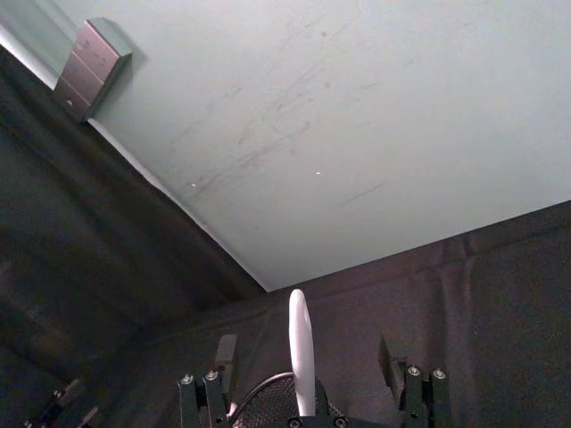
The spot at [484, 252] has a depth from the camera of 34.4 centimetres.
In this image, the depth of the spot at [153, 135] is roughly 88.8 centimetres.
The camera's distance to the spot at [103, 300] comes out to 92.2 centimetres.
